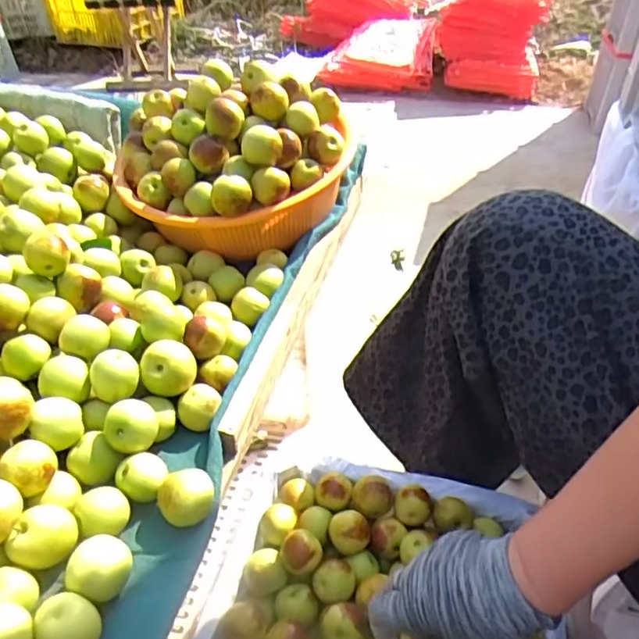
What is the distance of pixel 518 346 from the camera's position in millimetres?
450

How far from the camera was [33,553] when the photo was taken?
35.1cm

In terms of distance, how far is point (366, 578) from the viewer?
51.4 cm

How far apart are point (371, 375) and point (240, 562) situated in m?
0.313

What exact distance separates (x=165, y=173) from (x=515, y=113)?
1782 mm

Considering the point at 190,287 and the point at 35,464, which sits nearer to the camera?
the point at 35,464

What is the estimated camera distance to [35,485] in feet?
1.231

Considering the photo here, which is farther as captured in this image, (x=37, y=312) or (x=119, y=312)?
(x=119, y=312)

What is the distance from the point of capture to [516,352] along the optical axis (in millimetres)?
452

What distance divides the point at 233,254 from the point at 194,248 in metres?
0.043

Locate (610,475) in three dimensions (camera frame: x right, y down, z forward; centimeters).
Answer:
(17.2, 9.2, 34.2)

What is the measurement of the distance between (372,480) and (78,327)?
296mm

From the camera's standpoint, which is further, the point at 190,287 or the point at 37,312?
the point at 190,287

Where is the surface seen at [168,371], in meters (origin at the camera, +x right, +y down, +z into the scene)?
(-0.115, 0.039, 0.438)

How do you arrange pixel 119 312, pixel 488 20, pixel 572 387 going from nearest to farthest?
pixel 572 387
pixel 119 312
pixel 488 20

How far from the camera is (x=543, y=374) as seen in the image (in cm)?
44.2

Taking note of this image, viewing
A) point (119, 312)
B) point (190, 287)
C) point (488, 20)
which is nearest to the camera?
point (119, 312)

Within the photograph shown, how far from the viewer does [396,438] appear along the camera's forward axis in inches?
25.62

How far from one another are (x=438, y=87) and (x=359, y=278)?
4.299 feet

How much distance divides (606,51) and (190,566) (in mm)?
1958

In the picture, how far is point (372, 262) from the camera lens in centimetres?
129.3

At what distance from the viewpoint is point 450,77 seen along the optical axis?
6.949 ft

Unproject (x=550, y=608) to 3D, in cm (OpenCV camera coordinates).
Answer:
(14.2, 17.7, 35.5)
